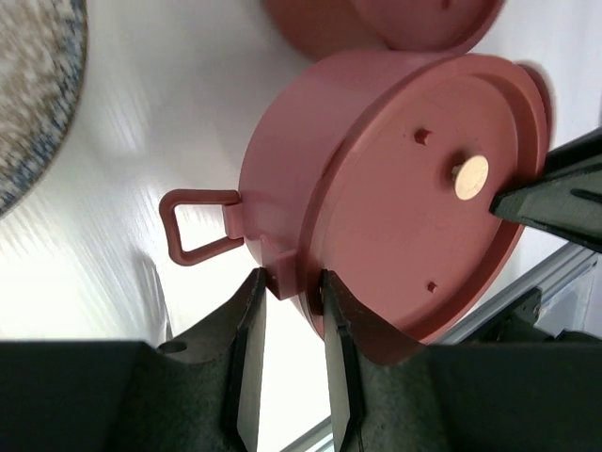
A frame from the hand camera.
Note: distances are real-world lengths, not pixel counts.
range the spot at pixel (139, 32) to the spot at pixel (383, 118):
17.1 centimetres.
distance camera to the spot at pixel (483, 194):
19.0 centimetres.
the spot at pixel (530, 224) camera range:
19.5 centimetres.
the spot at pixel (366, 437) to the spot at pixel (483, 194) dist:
16.0 centimetres.
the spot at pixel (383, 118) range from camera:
12.0 centimetres.
